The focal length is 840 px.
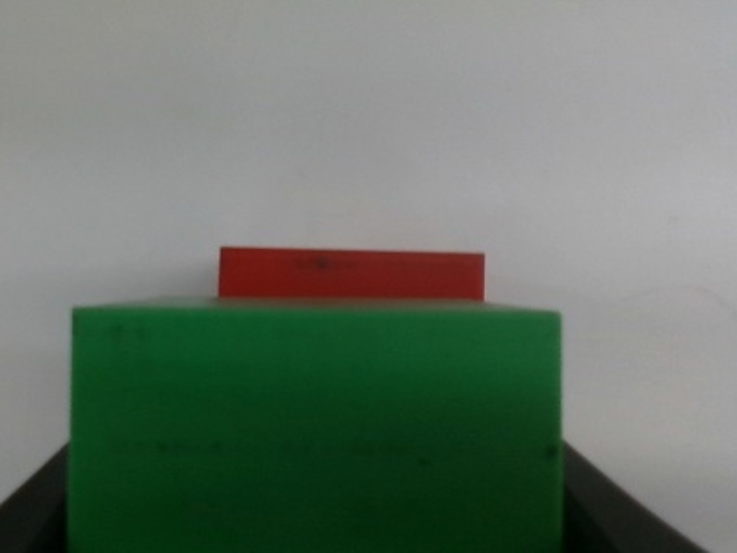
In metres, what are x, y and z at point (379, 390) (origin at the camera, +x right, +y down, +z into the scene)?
(0.001, 0.011, 0.084)

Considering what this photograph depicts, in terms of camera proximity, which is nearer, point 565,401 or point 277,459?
point 277,459

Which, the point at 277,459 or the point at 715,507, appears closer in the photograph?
the point at 277,459

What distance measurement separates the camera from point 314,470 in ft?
0.272

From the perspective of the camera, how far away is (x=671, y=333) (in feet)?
0.666

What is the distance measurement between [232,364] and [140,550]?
20mm

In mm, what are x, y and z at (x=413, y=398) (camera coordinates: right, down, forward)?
(4, 12, 84)

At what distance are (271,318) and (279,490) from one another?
17 mm

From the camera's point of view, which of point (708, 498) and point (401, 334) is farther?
point (708, 498)

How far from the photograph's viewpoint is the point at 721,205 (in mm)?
206

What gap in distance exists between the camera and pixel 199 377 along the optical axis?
0.082 metres

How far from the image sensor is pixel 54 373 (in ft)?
0.613

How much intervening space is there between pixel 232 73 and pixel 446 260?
67 mm

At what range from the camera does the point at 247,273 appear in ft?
0.531

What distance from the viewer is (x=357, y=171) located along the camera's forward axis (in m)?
0.197

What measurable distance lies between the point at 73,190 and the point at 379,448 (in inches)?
5.18

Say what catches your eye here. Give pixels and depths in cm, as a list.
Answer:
- small matte green cube (318, 440): 8.3 cm

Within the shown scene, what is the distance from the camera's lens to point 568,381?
0.200 m
